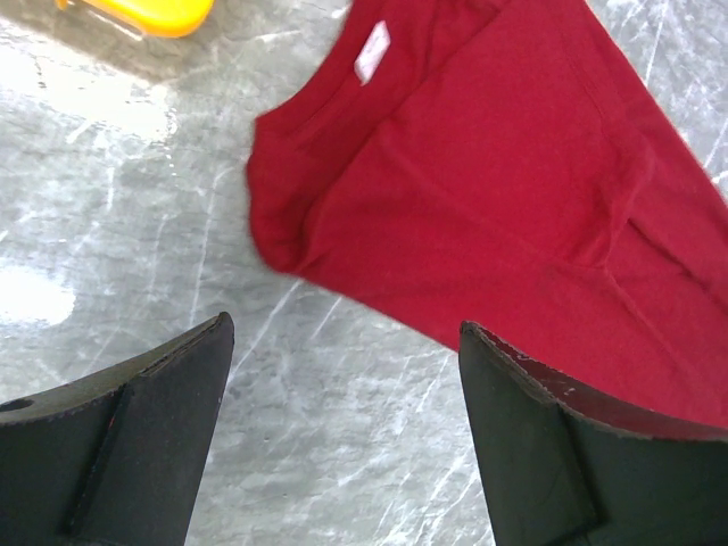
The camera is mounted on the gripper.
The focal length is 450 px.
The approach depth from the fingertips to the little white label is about 188 millimeters.
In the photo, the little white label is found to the right of the gripper.
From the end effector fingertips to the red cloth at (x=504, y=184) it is 211 millimeters.
